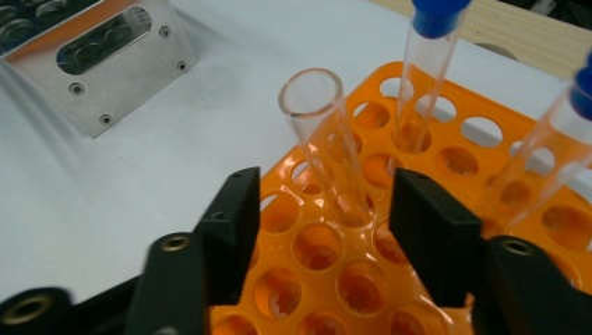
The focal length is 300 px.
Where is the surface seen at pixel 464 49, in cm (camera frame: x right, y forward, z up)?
(12.9, 23.1, 9.0)

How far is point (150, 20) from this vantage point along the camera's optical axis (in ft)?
0.684

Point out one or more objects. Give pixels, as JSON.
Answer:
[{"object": "orange rack", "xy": [425, 300]}, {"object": "uncapped clear tube", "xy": [328, 148]}]

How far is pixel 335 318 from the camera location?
10.6 centimetres

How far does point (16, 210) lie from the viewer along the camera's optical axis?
20.0 cm

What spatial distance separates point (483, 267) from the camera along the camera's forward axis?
6.2cm

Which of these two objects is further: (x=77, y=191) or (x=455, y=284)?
(x=77, y=191)

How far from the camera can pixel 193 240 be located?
2.58 inches

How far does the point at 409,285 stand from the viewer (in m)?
0.108

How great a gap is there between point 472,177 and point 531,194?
0.039 m

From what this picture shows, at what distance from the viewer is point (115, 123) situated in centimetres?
23.0

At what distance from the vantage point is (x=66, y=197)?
20.1 cm

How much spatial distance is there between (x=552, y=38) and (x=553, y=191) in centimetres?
25.3

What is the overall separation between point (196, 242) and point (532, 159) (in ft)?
0.290

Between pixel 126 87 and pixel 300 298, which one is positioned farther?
pixel 126 87

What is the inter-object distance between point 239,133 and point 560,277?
0.611 feet

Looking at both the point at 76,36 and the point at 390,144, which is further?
the point at 76,36

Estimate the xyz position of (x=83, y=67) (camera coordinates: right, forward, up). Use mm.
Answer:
(-137, 195, 64)
